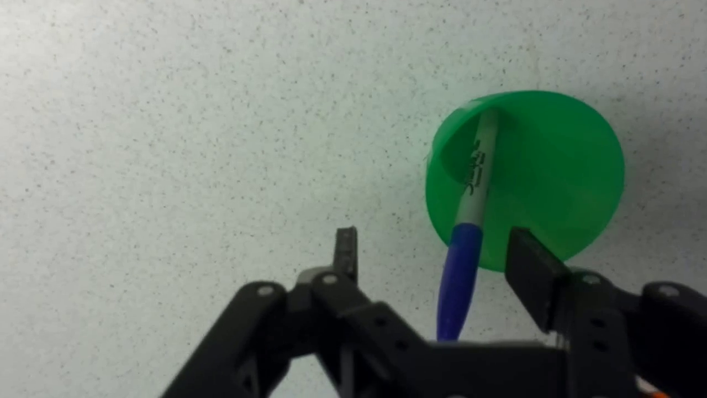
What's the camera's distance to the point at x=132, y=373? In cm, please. Its depth is about 31.8 cm.
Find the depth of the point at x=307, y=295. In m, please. Roughly 0.123 m.
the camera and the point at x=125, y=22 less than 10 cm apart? Nope.
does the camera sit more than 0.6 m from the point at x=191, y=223 Nope.
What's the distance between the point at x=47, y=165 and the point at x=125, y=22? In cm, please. 10.8 cm
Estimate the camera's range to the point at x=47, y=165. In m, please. It's roughly 0.260 m from the lens.
